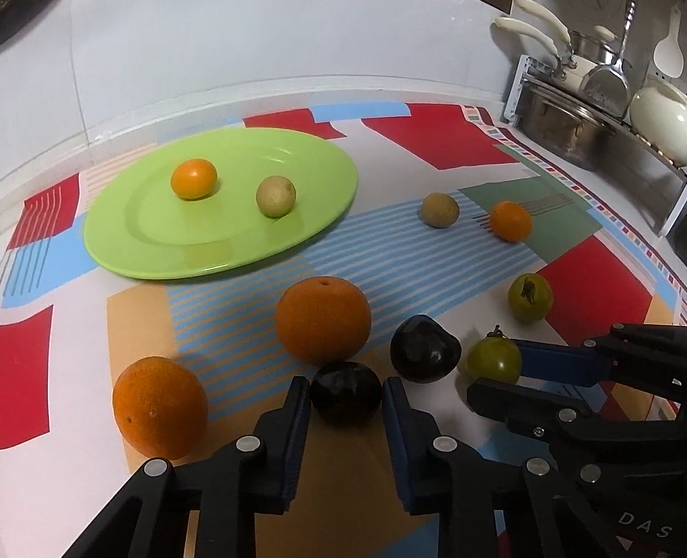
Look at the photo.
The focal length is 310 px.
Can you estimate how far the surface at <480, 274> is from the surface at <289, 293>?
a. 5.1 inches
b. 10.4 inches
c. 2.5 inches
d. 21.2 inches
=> a. 5.1 inches
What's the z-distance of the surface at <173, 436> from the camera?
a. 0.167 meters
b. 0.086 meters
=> b. 0.086 meters
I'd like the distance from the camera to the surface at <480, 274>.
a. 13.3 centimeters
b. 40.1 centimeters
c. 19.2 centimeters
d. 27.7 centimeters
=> c. 19.2 centimeters
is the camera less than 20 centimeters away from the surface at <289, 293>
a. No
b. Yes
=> b. Yes
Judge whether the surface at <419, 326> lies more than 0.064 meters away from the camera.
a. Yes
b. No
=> a. Yes
